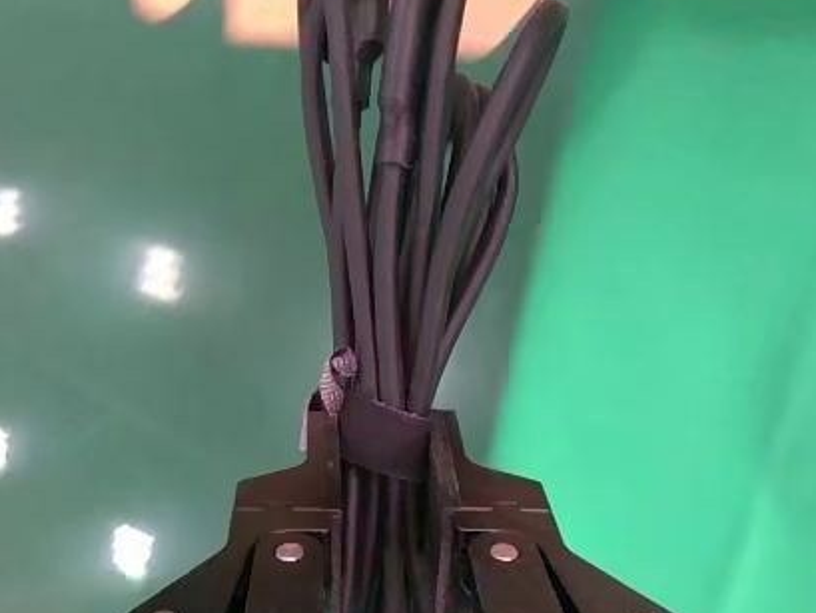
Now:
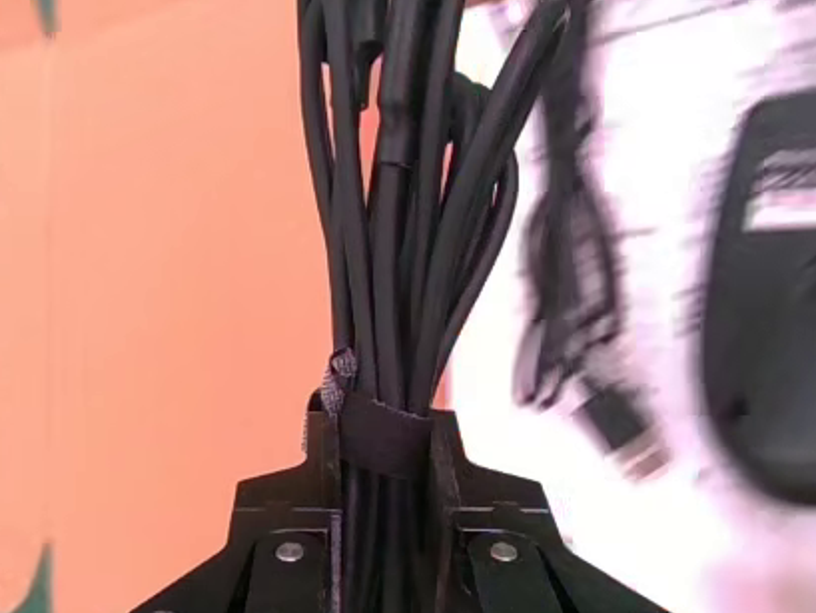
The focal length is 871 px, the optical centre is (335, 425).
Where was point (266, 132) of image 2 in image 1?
out of view
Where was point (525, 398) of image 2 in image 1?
out of view
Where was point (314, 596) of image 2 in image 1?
on the gripper
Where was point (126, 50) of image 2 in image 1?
out of view
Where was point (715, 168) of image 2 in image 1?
out of view
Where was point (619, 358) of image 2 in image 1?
out of view
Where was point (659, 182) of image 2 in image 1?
out of view
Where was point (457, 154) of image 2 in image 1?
moved
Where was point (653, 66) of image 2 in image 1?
out of view
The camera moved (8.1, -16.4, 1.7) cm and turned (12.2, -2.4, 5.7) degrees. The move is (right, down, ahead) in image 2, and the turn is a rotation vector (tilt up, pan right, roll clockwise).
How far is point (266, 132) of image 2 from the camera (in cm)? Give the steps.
Match in image 1: out of view, so can't triangulate
Depth by eye ≈ 35.3 cm
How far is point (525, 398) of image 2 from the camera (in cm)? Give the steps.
Match in image 1: out of view, so can't triangulate
Depth by eye ≈ 28.6 cm
